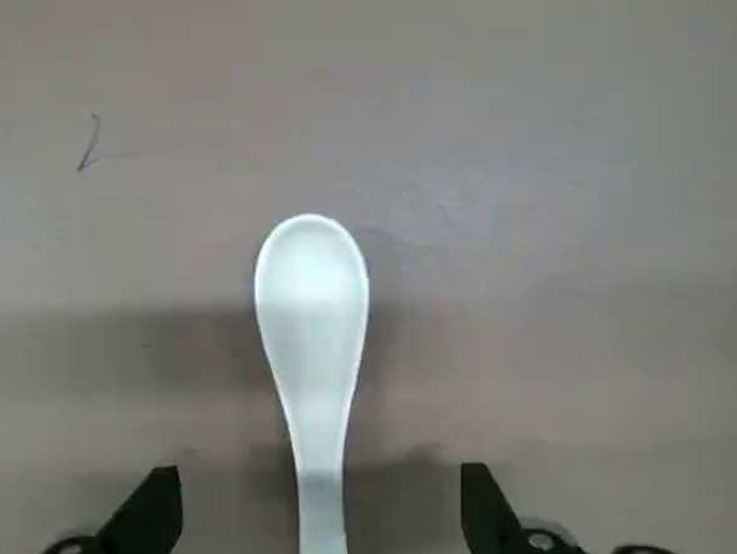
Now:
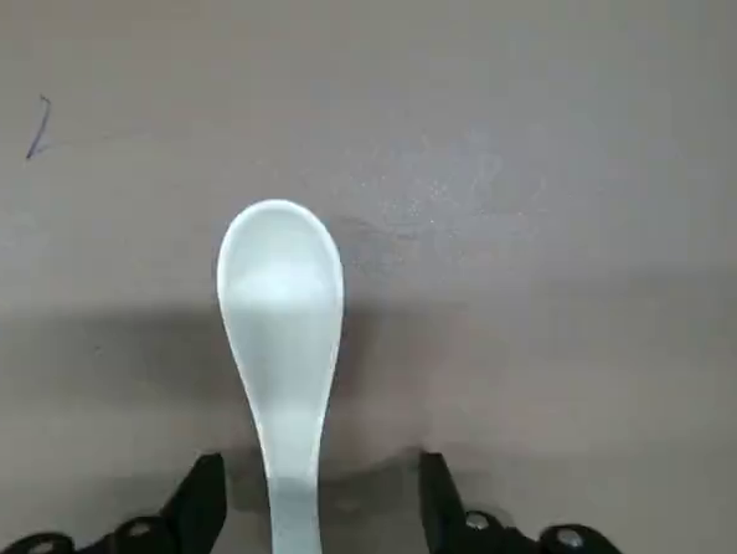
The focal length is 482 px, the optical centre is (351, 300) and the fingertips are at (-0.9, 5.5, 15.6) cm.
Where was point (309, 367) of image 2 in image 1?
[337, 364]
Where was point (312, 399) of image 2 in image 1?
[338, 394]
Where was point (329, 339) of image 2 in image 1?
[356, 339]
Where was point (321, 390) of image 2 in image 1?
[349, 386]
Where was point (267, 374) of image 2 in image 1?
[297, 372]
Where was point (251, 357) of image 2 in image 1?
[282, 356]
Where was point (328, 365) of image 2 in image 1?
[355, 363]
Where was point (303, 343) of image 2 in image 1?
[330, 343]
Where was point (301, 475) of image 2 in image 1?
[327, 466]
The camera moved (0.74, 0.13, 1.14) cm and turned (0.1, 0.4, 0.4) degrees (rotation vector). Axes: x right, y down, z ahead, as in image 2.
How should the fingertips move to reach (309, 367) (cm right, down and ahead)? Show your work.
Match in image 1: (337, 364)
Lens distortion: small
Corrected for the turn = (337, 364) rotated by (-0.1, -0.4, -0.4) degrees = (334, 365)
Parallax in x = 334 − 309 = 25 px
Pixels from centre = 334 − 351 = -17 px
Depth = (focal length × move right − pixels from centre × move ahead) ÷ parallax = (482 × 0.74 − (-17) × 1.14) ÷ 25 = (356.68 − (-19.38)) ÷ 25 = 376.06 ÷ 25 = 15.0 cm
Right of the camera = (x − centre x) × depth ÷ focal length = (309 − 351) × 15.0 ÷ 482 = -1.3 cm
Down from the camera = (y − centre y) × depth ÷ focal length = (367 − 300) × 15.0 ÷ 482 = 2.1 cm
Offset = (right, down, depth) − fingertips = (-1.3, 2.1, 15.0) − (-0.9, 5.5, 15.6) = (-0.4, -3.4, -0.6) cm
Between the fingers? no
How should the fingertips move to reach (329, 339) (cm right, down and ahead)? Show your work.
Match in image 1: (356, 339)
Lens distortion: small
Corrected for the turn = (356, 339) rotated by (-0.1, -0.4, -0.4) degrees = (353, 340)
Parallax in x = 353 − 329 = 24 px
Pixels from centre = 353 − 351 = 2 px
Depth = (focal length × move right − pixels from centre × move ahead) ÷ parallax = (482 × 0.74 − 2 × 1.14) ÷ 24 = (356.68 − 2.28) ÷ 24 = 354.4 ÷ 24 = 14.8 cm
Right of the camera = (x − centre x) × depth ÷ focal length = (329 − 351) × 14.8 ÷ 482 = -0.7 cm
Down from the camera = (y − centre y) × depth ÷ focal length = (339 − 300) × 14.8 ÷ 482 = 1.2 cm
Offset = (right, down, depth) − fingertips = (-0.7, 1.2, 14.8) − (-0.9, 5.5, 15.6) = (0.2, -4.3, -0.8) cm
Between the fingers? no
